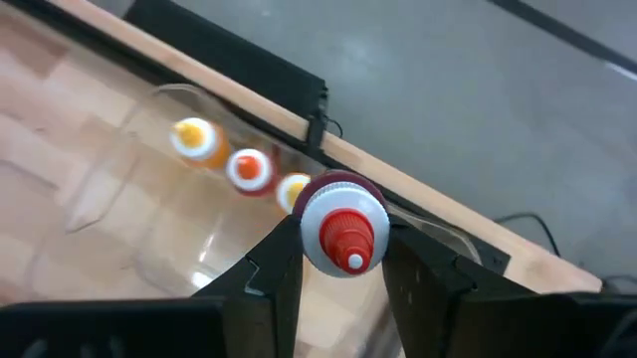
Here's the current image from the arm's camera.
Guess how far the point at (615,102) is from the lens.
Roughly 1.29 m from the viewpoint.

In terms of distance to the camera, which is greater: the point at (619,246) or the standing bottles at pixel (243,166)?
That's the point at (619,246).

I want to know how far the point at (364,26) is from the camera.
It's 1.28 m away.

For this image, is the camera closer to the point at (360,118) or not, when compared with the point at (298,232)?
No.

What is the depth value of the point at (264,41)?
1.24 m, roughly.

What is the distance between the standing bottles at pixel (243,166) and the point at (619,246), measured point to point?
About 1.60 m, straight-line.

Is the point at (20,93) more than 0.16 m from where the picture was taken?
Yes.

I need the actual distance from the point at (298,232) to the point at (264,41), not the on-screen one.
Around 1.29 m.

